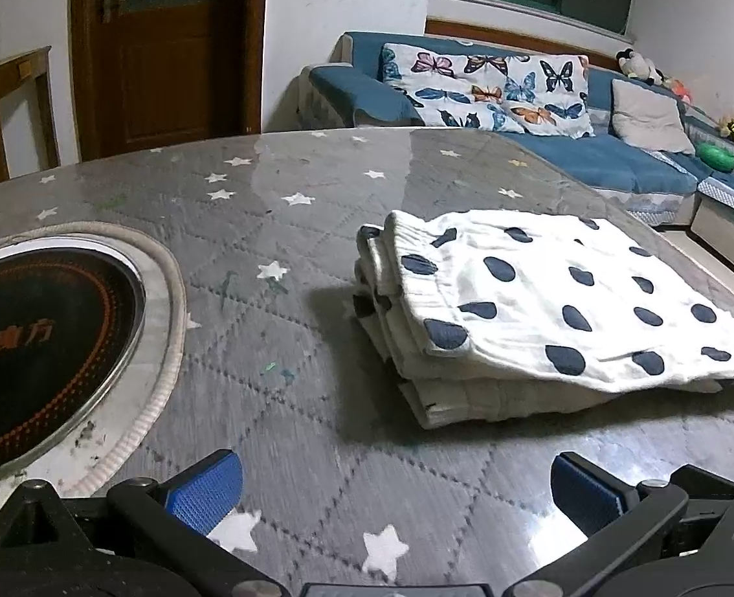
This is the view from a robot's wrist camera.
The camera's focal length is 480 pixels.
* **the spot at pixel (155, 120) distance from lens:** 83.4 in
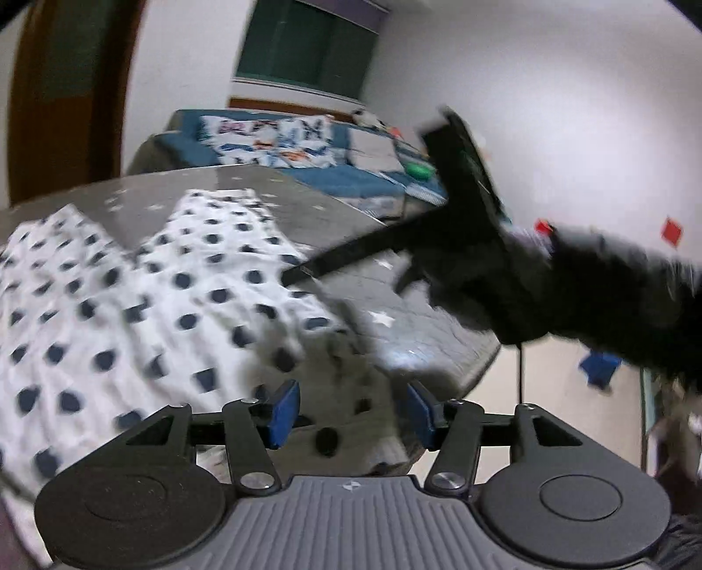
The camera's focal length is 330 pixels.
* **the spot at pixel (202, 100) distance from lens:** 69.9 in
